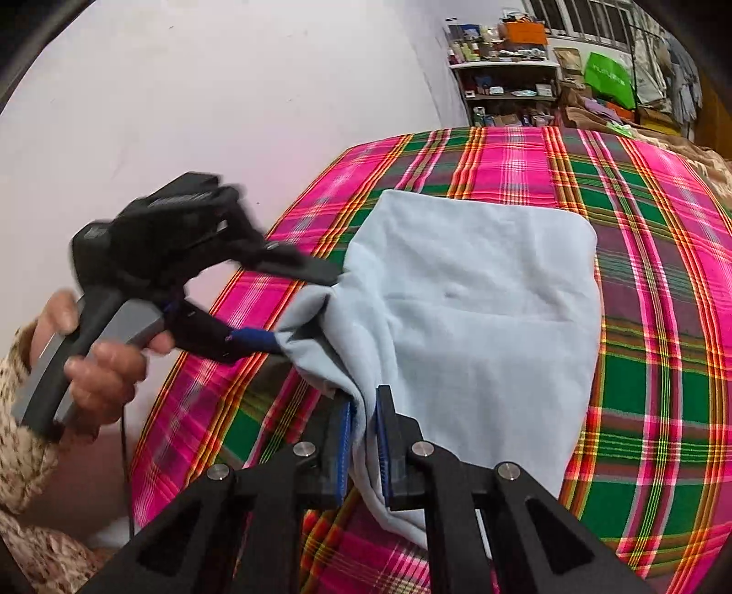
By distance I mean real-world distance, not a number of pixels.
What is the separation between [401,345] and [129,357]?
0.164 metres

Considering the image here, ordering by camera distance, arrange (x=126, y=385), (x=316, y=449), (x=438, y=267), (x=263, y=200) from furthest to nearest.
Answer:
(x=263, y=200), (x=438, y=267), (x=126, y=385), (x=316, y=449)

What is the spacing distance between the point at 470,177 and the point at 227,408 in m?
0.384

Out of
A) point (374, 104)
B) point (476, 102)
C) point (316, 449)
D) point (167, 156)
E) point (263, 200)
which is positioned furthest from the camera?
point (476, 102)

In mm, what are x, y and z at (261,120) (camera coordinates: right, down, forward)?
(-182, -359, 386)

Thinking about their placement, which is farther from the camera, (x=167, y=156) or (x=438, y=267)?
(x=167, y=156)

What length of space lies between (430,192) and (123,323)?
1.123ft

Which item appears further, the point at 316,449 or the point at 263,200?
the point at 263,200

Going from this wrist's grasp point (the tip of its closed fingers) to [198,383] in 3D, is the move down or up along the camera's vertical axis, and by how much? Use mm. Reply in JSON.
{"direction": "down", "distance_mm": 36}

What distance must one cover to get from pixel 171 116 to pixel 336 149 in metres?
0.391

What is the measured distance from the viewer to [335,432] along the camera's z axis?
0.090 meters

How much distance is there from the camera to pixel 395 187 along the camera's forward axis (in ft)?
1.164

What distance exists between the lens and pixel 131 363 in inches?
4.64

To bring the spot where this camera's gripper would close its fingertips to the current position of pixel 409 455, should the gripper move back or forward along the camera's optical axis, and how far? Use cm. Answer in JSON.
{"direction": "back", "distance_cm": 5.4}

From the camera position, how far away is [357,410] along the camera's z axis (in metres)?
0.113

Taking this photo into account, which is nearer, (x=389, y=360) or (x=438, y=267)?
(x=389, y=360)

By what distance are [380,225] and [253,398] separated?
0.195 meters

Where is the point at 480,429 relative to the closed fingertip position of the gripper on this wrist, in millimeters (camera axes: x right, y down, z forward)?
(62, 23, 5)

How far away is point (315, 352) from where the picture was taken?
13.0 centimetres

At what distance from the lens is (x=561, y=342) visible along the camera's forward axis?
14.1cm

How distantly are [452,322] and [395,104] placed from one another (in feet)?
3.072

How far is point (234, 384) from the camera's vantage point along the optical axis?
24.9 cm

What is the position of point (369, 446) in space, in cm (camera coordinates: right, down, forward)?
(0.3, 5.8, 12.0)

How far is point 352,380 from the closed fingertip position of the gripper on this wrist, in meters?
0.014

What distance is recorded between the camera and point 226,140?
1.127 ft

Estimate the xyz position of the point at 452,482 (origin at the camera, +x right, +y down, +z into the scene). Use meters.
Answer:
(0.023, 0.042, 0.061)

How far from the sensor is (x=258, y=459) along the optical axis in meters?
0.194
